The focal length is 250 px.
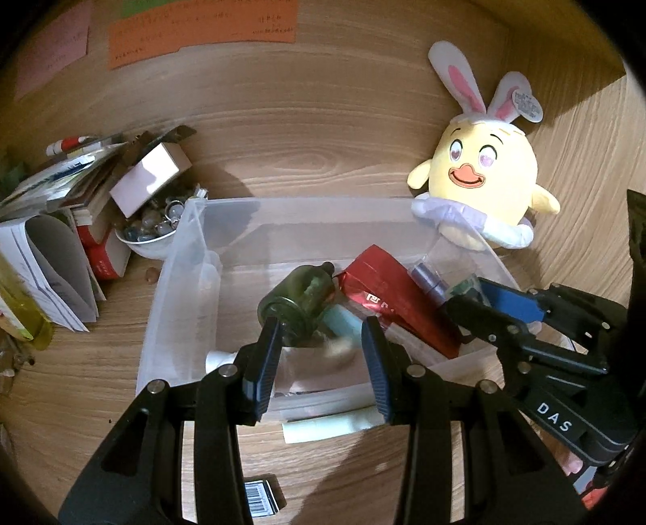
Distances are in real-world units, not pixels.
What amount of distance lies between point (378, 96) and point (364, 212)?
16.2 centimetres

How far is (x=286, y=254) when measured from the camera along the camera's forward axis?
24.5 centimetres

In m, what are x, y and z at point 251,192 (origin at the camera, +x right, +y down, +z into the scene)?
(-0.089, -0.086, 0.297)

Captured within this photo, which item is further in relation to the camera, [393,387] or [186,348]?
[186,348]

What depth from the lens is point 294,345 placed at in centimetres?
16.4

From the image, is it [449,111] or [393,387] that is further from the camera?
[449,111]

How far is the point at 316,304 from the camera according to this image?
0.169 m

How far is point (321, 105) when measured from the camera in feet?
0.803

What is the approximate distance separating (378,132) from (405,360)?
11.44 inches

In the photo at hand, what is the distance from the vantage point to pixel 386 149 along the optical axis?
12.12 inches

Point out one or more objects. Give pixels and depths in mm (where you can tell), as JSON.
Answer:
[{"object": "wooden desk", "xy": [101, 364]}, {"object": "olive-green glass bottle", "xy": [301, 297]}, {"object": "clear plastic storage bin", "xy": [178, 290]}, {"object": "shiny red box", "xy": [388, 299], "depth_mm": 199}, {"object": "pale green strip", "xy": [323, 428], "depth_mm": 133}, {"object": "small barcoded packet", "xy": [261, 497]}]

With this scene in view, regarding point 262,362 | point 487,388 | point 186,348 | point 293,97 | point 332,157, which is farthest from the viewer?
point 332,157

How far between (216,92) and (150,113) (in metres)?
0.078

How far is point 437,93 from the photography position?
0.840ft

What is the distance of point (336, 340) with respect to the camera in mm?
182

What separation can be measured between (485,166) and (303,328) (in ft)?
0.825

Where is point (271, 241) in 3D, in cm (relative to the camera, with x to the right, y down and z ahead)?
(-4.8, -1.8, 22.8)

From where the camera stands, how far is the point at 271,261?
24.6cm
